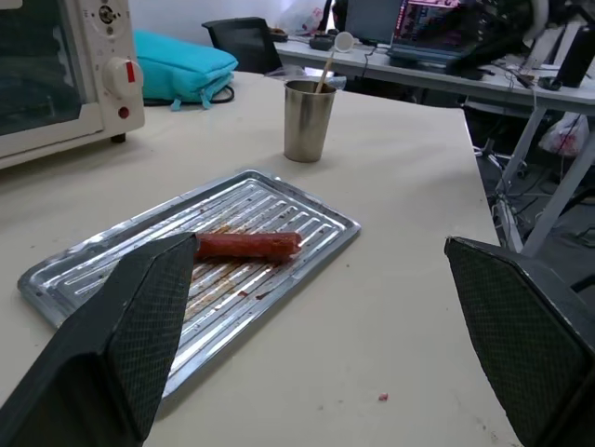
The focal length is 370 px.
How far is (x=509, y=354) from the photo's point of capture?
0.243ft

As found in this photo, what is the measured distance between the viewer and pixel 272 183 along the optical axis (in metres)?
0.386

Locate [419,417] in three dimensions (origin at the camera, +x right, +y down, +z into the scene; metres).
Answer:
(0.061, 0.097, 0.183)

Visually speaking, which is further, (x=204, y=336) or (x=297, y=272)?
(x=297, y=272)

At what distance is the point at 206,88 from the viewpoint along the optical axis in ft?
2.033

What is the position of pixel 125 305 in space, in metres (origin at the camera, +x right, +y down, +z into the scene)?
(-0.029, 0.014, 0.063)

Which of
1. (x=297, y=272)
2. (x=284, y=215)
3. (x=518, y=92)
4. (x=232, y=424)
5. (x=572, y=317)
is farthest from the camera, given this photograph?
(x=518, y=92)

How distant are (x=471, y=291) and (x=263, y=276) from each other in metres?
0.191

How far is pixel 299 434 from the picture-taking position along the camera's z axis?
0.173 m

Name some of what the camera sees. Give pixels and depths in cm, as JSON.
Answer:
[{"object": "sausage", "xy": [246, 246], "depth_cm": 28.2}, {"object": "cup", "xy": [307, 122], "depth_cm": 42.7}]

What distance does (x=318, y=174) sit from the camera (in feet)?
1.431

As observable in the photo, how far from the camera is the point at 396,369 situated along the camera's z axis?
8.21 inches

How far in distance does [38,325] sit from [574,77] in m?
1.672

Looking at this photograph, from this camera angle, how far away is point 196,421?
0.573 feet

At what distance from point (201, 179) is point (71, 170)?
138 mm

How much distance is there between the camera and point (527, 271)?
0.073 m

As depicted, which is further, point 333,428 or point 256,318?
point 256,318

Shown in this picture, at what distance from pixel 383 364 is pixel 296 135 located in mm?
298
